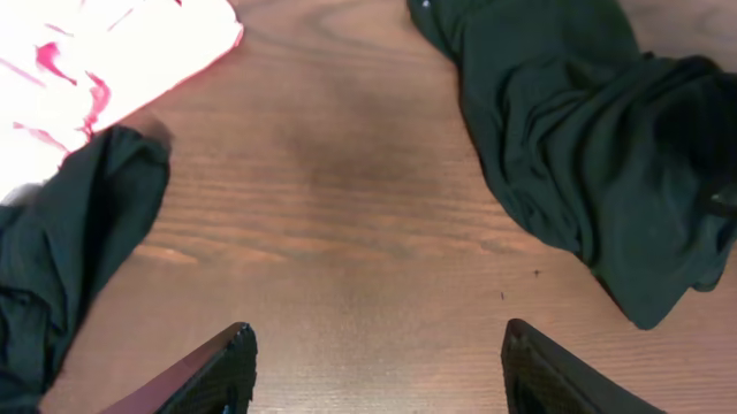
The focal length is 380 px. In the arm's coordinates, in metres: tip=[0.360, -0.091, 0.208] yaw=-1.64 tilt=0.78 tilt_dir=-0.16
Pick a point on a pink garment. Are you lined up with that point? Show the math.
Pink garment: pixel (98, 53)
Going straight down, the gripper lands at: (342, 334)
Gap right in the image ≈ -0.239 m
Gap up in the image ≈ 0.245 m
Image right, in the arm's axes = (cos(yaw), sin(yaw)) = (cos(-1.64), sin(-1.64)) = (-0.069, -0.998)
Image up, in the arm's axes = (-sin(yaw), cos(yaw)) = (0.998, -0.069)
Move = gap right × image right + gap up × image up = -0.239 × (-0.069, -0.998) + 0.245 × (0.998, -0.069) = (0.261, 0.222) m
Target = tip + move = (0.360, -0.091) + (0.261, 0.222) = (0.621, 0.131) m
Distance to move = √(0.261² + 0.222²) = 0.343 m
Lined up (within 0.02 m)? 0.343 ≥ 0.02, so no
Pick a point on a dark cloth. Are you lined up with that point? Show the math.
Dark cloth: pixel (73, 234)
Going straight down, the gripper lands at: (342, 334)
Gap right in the image ≈ -0.186 m
Gap up in the image ≈ 0.061 m
Image right, in the arm's axes = (cos(yaw), sin(yaw)) = (cos(-1.64), sin(-1.64)) = (-0.069, -0.998)
Image up, in the arm's axes = (-sin(yaw), cos(yaw)) = (0.998, -0.069)
Move = gap right × image right + gap up × image up = -0.186 × (-0.069, -0.998) + 0.061 × (0.998, -0.069) = (0.074, 0.181) m
Target = tip + move = (0.360, -0.091) + (0.074, 0.181) = (0.434, 0.090) m
Distance to move = √(0.074² + 0.181²) = 0.196 m
Lined up (within 0.02 m)? 0.196 ≥ 0.02, so no
